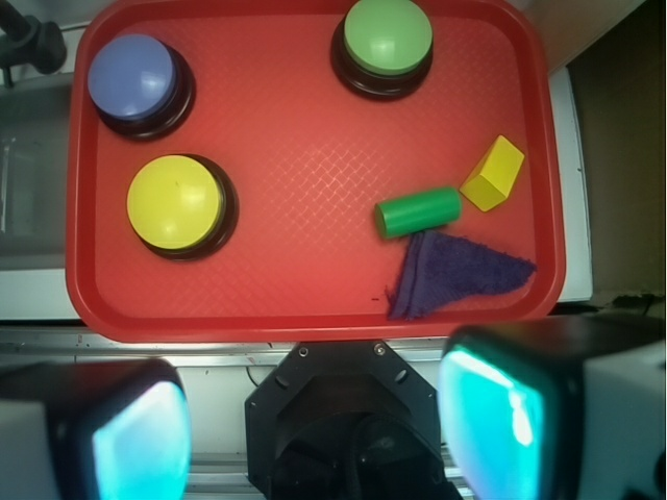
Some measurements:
distance from camera to pixel [359, 163], in centimetres?
29.2cm
Say how far pixel [592, 223] is from pixel [193, 305]. Report lengths in centimetres.
36.0cm
Checking: how far is pixel [592, 223] from my camera right now, in centimetres?
29.7cm
Calculate the distance from pixel [251, 159] to pixel [184, 159]. Report lengths in centimetres.
5.7cm
